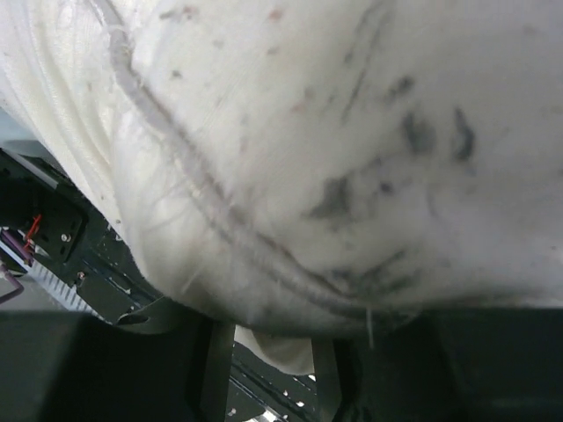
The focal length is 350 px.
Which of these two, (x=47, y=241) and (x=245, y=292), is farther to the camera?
(x=47, y=241)

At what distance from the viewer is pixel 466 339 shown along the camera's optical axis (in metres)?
0.033

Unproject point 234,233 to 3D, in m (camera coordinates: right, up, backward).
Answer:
(-0.008, -0.003, -0.062)

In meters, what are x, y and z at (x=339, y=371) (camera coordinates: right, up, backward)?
(0.012, -0.031, -0.069)

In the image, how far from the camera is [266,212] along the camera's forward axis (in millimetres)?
60

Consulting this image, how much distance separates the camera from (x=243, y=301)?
0.064 metres

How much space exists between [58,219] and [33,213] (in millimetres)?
37

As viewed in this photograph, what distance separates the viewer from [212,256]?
0.210 ft

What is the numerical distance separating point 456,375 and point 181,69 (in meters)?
0.064

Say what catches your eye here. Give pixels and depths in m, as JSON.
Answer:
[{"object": "pillow", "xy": [352, 132], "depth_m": 0.056}]

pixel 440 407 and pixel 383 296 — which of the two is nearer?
pixel 440 407

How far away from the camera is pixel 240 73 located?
0.061 meters

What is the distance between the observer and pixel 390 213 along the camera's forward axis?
0.057 meters

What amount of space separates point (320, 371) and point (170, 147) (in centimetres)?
7.1

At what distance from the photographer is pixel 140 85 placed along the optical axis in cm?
7.0

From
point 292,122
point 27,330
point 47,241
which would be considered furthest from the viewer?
point 47,241

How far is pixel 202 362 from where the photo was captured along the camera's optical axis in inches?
2.85

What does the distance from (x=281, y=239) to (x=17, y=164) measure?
1.783ft
